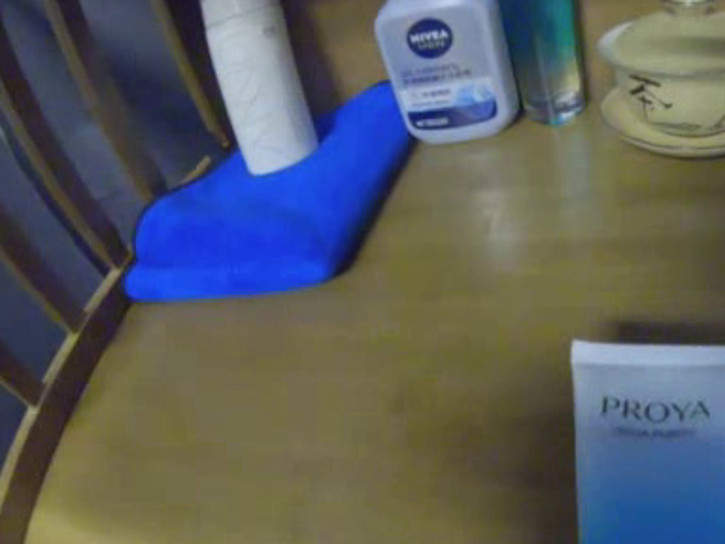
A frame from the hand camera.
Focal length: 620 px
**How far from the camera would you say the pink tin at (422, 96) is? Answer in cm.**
no pink tin in view

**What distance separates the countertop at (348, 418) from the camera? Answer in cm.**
approximately 21.6 cm

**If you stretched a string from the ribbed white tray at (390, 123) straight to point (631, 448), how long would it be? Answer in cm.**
no ribbed white tray in this image

